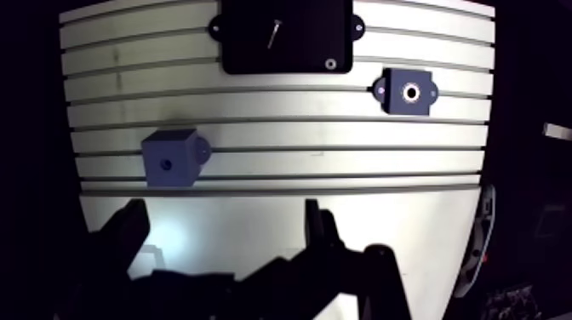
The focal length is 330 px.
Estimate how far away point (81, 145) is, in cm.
53.0
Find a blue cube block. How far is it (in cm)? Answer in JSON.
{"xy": [175, 148], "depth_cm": 46.4}
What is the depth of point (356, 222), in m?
0.577
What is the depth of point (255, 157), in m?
0.546
